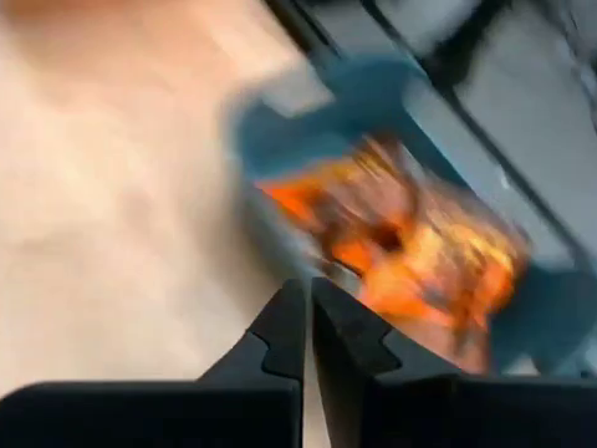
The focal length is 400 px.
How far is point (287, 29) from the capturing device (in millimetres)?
349

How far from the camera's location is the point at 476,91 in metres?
1.72

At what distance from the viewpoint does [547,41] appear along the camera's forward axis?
1989 mm

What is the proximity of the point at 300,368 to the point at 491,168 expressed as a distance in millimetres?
1678

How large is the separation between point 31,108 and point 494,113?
69.59 inches

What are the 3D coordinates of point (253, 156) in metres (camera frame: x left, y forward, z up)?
(0.030, 0.260, 0.044)

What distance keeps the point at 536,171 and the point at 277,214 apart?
1708mm

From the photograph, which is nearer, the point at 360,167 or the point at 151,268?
the point at 151,268

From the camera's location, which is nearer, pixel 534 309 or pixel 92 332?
pixel 92 332

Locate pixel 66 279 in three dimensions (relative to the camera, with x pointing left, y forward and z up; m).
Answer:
(0.137, 0.224, -0.033)

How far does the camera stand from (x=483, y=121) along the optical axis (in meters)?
1.65

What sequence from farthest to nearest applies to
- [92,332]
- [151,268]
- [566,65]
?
[566,65], [151,268], [92,332]

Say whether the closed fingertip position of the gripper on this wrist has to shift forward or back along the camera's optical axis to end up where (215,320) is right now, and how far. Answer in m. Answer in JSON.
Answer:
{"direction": "forward", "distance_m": 0.129}

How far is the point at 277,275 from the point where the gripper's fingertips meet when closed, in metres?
0.14

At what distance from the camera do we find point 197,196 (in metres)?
0.27

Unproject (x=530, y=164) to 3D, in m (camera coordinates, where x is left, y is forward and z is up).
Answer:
(-0.889, 1.622, 0.228)

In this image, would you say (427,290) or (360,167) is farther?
(360,167)

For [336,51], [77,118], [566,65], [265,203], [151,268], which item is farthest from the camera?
[566,65]

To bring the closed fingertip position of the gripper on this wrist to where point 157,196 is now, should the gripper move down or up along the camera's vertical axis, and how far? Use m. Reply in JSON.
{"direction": "up", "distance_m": 0.038}

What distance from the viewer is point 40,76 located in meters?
0.27

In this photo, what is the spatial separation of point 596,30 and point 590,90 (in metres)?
0.44

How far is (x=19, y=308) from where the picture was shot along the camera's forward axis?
8.33 inches

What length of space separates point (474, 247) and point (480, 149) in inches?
59.07

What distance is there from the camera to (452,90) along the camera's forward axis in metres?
1.65

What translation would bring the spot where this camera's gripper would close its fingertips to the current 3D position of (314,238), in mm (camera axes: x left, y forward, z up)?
(-7, 123, 11)

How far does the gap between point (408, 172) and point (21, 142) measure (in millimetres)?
259

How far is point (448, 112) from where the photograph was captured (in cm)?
162.4
